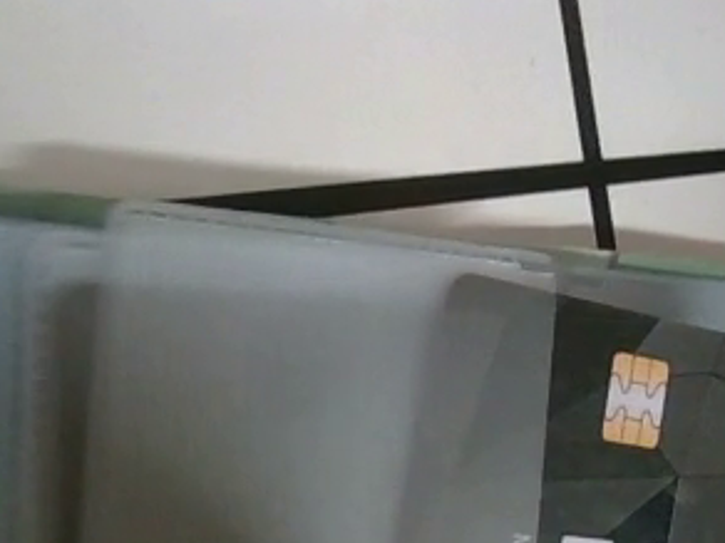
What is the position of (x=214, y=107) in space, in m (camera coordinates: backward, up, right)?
(-0.115, 0.018, -0.016)

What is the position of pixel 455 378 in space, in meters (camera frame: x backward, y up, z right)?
(-0.110, -0.012, 0.011)

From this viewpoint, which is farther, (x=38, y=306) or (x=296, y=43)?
(x=296, y=43)

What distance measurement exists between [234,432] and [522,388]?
3.4 cm

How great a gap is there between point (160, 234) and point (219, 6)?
0.110 feet

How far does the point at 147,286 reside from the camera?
97 mm

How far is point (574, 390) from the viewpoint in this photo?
114mm

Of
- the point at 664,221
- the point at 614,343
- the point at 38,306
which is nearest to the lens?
the point at 38,306

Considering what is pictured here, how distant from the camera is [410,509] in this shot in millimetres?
107

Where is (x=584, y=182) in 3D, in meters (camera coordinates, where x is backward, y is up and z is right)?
(-0.145, 0.013, 0.033)

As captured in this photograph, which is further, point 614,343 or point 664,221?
point 664,221

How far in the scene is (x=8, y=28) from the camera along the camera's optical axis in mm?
105

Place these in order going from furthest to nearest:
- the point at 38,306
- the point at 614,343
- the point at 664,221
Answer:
1. the point at 664,221
2. the point at 614,343
3. the point at 38,306

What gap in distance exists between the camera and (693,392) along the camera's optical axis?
121mm

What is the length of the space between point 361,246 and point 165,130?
0.083ft

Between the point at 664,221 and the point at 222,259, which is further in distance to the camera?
the point at 664,221

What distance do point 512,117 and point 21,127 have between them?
0.216 ft

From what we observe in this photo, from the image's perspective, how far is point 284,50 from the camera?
121 millimetres

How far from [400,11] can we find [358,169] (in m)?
0.02

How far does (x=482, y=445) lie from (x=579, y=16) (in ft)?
0.23

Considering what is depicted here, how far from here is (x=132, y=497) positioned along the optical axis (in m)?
0.10

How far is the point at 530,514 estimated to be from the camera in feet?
0.37

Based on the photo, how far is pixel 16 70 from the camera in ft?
0.34
